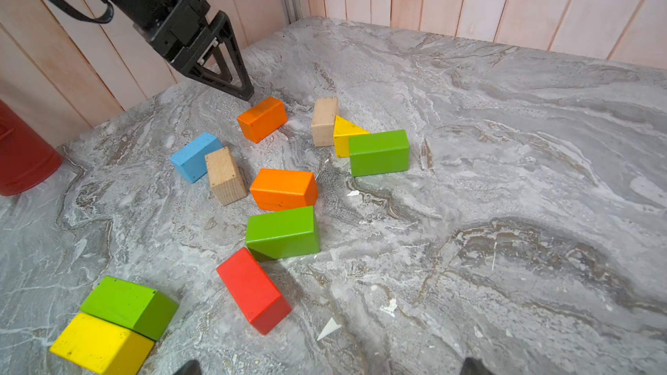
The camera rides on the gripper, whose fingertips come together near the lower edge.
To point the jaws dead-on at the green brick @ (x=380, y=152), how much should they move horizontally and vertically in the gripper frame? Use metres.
0.046 metres right, 0.031 metres up
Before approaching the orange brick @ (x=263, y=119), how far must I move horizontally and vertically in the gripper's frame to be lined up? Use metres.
0.096 metres left, 0.049 metres up
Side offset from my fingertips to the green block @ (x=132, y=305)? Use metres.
0.156 metres left
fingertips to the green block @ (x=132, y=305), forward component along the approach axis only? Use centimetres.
9.2 centimetres
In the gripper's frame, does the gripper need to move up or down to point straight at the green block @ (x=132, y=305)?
Down
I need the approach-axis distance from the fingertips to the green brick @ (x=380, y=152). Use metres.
0.206 metres
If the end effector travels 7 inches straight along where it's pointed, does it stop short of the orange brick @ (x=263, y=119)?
Yes
